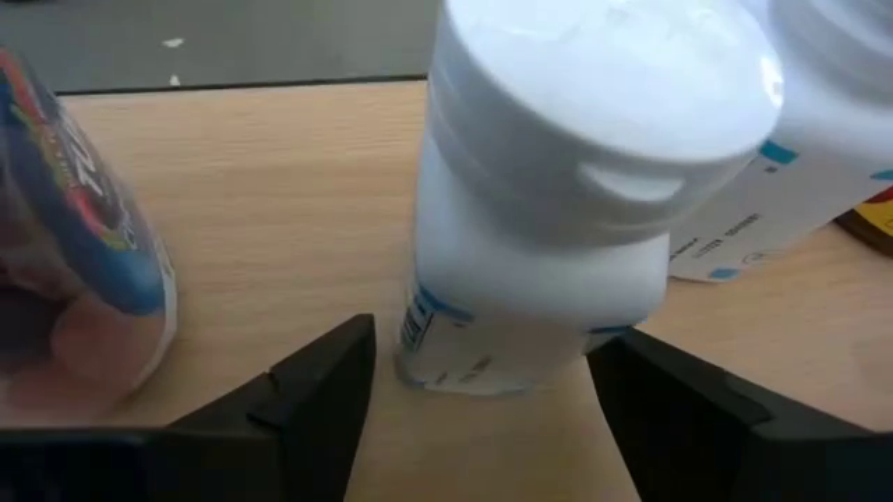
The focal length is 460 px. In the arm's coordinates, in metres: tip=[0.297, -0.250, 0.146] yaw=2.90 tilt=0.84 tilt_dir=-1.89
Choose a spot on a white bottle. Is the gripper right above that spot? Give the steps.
White bottle: pixel (572, 195)
Where the gripper would land: (486, 330)
Gap right in the image ~ -0.003 m
Gap up in the image ~ -0.006 m (measured parallel to the ground, though from here the point appears above the landing spot)
Image right, in the arm's axes = (cos(yaw), sin(yaw)) = (cos(2.90), sin(2.90)) = (-0.971, 0.239)
Image up, in the arm's axes = (-sin(yaw), cos(yaw)) = (-0.239, -0.971)
Move = gap right * image right + gap up * image up = -0.003 * (-0.971, 0.239) + (-0.006) * (-0.239, -0.971) = (0.004, 0.005) m
Goal = tip + move = (0.297, -0.250) + (0.004, 0.005) = (0.301, -0.245) m
Length of the move = sqrt(0.004**2 + 0.005**2) = 0.006 m
Lined up (within 0.02 m)? 0.006 < 0.02, so yes
